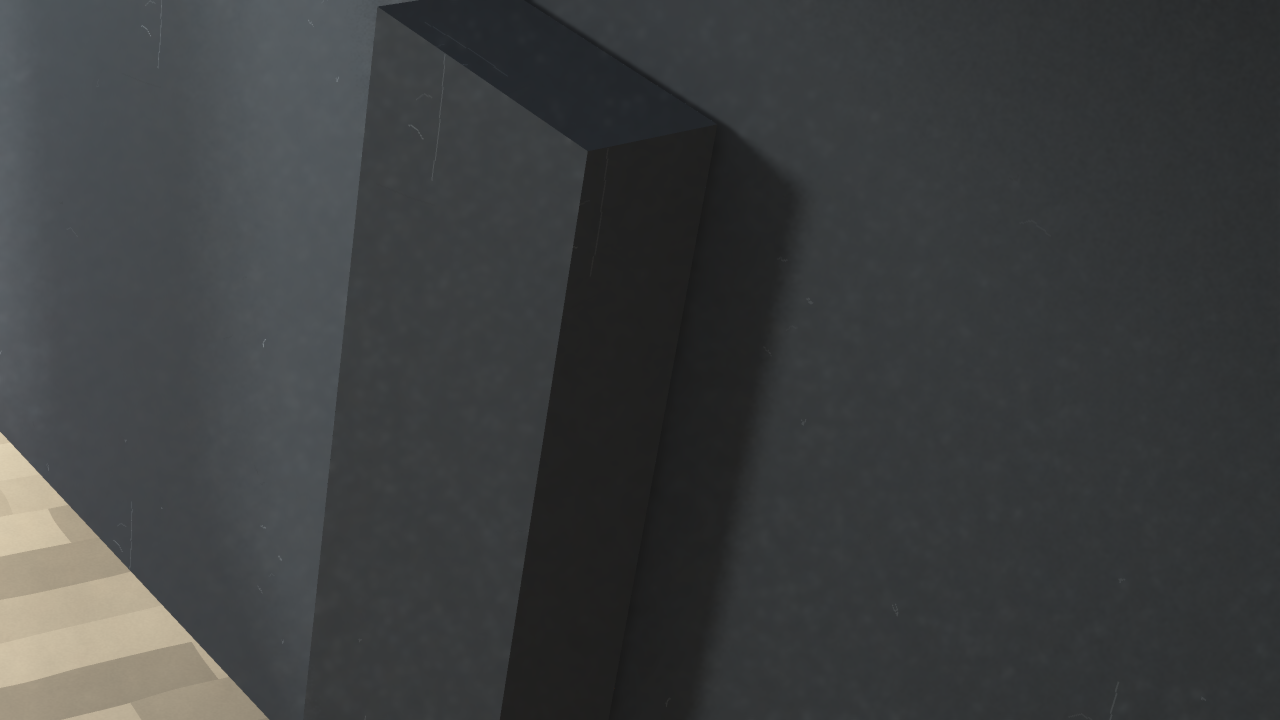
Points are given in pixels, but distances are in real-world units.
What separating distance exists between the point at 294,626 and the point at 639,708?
0.380 feet

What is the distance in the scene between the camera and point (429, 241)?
15.48 inches

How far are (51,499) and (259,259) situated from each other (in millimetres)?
280

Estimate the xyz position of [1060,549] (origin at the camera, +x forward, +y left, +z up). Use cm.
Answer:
(33.6, -5.8, -2.6)

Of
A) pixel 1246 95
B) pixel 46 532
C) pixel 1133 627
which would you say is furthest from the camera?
pixel 46 532

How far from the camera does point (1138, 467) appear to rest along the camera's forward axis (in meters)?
0.322

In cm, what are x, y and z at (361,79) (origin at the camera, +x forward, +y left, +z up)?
(44.8, 5.1, 5.1)

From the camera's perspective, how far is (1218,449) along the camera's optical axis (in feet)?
1.021

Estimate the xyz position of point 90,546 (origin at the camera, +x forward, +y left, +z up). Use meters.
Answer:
(0.727, 0.163, -0.055)

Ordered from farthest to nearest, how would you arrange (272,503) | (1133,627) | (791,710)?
(272,503) → (791,710) → (1133,627)

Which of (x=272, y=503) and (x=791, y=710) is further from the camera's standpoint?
(x=272, y=503)

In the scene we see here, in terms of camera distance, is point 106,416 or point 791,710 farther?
point 106,416

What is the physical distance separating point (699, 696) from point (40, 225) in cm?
23.4

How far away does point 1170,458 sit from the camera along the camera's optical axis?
12.50 inches

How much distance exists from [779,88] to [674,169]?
21 mm

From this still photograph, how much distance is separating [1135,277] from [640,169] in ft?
0.270

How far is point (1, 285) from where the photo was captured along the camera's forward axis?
1.939 ft

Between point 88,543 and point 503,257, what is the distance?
1.260 feet

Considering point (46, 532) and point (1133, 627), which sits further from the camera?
point (46, 532)

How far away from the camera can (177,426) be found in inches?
21.06

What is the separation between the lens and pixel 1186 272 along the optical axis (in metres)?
0.309

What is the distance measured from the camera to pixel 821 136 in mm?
356

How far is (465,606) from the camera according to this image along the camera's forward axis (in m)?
0.408
